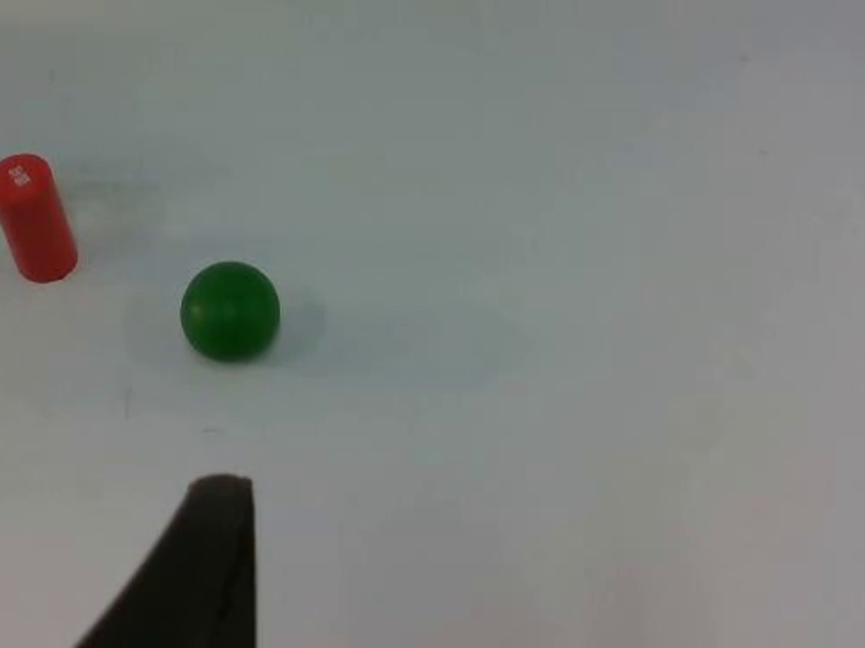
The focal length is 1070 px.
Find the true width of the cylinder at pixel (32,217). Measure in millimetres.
29

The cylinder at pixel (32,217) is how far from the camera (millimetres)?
476

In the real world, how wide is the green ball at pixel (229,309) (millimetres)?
43

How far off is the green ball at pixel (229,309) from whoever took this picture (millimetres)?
456

